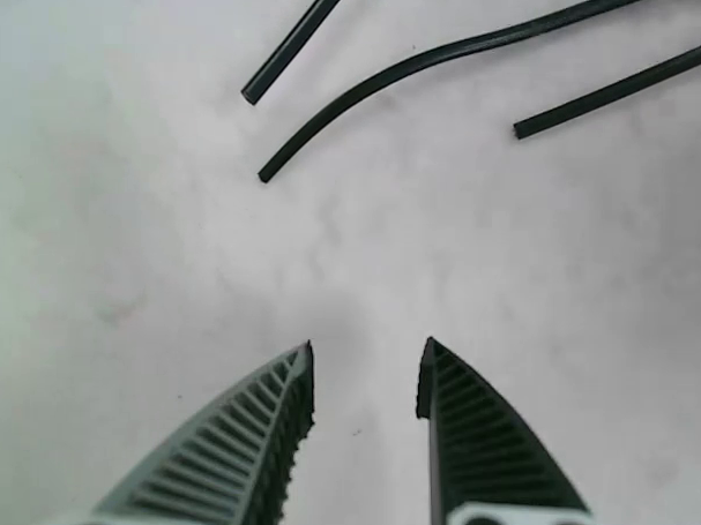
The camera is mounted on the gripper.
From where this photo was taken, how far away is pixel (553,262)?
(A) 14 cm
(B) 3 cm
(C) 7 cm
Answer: A
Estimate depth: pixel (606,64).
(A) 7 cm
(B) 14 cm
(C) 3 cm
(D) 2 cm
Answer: B
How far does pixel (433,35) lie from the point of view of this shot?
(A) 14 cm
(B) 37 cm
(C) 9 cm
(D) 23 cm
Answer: A
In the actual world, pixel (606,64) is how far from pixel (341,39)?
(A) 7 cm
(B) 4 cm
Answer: A
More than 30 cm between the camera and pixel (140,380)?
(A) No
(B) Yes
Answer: A
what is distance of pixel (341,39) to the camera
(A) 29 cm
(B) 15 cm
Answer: B
